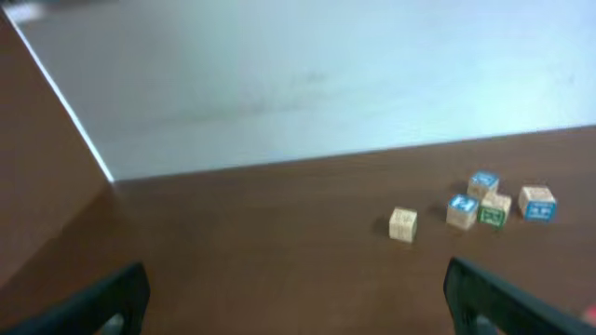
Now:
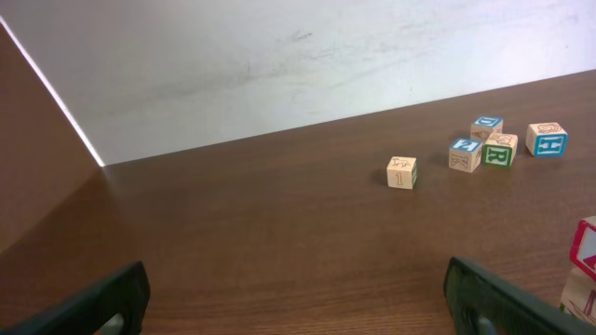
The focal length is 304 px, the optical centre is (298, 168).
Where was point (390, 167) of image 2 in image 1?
[393, 221]
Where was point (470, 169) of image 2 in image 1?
[466, 227]
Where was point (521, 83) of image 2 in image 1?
[519, 132]
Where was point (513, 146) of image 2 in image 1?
[506, 209]
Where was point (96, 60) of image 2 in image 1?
[115, 83]
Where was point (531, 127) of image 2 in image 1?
[524, 189]
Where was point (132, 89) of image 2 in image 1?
[148, 112]
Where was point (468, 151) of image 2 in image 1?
[465, 211]
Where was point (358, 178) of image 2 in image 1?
[363, 223]
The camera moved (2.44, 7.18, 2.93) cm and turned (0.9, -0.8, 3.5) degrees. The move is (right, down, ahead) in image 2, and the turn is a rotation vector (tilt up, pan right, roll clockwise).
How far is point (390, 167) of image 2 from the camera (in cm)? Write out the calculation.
Match in image 1: (393, 221)
Lens distortion: small
With the camera's turn undone = (393, 221) rotated by (-0.9, 0.8, -3.5) degrees = (401, 220)
Shift in y = 220 − 167 = 53 px
Pixels from centre = 220 − 168 = 52 px
Depth = (focal length × move down − pixels from centre × move ahead) / shift = (304 × 7.18 − 52 × 2.93) / 53 = (2182.72 − 152.36) / 53 = 2030.36 / 53 = 38.3 cm
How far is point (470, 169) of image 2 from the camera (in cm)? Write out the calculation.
Match in image 1: (466, 227)
Lens distortion: small
With the camera's turn undone = (466, 227) rotated by (-0.9, 0.8, -3.5) degrees = (476, 222)
Shift in y = 222 − 169 = 53 px
Pixels from centre = 222 − 168 = 54 px
Depth = (focal length × move down − pixels from centre × move ahead) / shift = (304 × 7.18 − 54 × 2.93) / 53 = (2182.72 − 158.22) / 53 = 2024.5 / 53 = 38.2 cm
